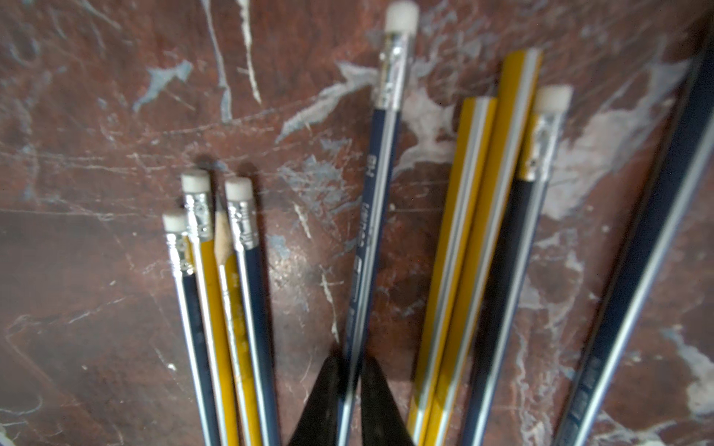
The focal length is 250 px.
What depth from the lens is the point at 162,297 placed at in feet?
0.312

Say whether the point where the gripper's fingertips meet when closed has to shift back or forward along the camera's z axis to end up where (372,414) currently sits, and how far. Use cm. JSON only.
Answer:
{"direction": "back", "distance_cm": 2.8}

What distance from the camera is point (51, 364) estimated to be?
0.380 ft

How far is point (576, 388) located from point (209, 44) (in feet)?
0.499

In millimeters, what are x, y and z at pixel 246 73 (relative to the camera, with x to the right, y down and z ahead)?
(-27, -37, 66)

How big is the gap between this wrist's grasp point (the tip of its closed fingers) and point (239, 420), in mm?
61

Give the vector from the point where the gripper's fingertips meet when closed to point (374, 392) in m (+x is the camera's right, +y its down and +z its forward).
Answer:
(0.007, -0.004, -0.021)

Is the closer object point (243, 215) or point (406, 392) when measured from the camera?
point (243, 215)

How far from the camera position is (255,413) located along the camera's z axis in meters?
0.105

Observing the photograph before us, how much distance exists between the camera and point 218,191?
7.8 centimetres

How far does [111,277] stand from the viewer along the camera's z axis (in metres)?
0.094

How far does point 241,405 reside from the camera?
10.2 cm

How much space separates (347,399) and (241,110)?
0.097 metres

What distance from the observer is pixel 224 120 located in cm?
7.0

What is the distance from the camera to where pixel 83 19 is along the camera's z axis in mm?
65

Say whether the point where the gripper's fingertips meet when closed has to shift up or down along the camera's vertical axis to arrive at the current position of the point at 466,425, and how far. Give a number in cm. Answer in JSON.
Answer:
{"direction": "down", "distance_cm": 2.2}

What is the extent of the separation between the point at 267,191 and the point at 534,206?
73mm

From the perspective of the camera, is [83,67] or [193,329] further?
[193,329]

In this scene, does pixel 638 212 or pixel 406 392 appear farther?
pixel 406 392

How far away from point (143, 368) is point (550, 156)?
0.543 feet

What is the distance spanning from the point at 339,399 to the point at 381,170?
0.265ft

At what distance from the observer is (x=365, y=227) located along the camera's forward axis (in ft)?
0.233

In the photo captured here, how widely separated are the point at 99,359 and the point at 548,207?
0.598 feet

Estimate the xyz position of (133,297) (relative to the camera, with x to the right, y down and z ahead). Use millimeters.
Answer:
(-83, 26, 97)

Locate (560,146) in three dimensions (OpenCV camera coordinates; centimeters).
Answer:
(5.4, -1.9, 6.4)
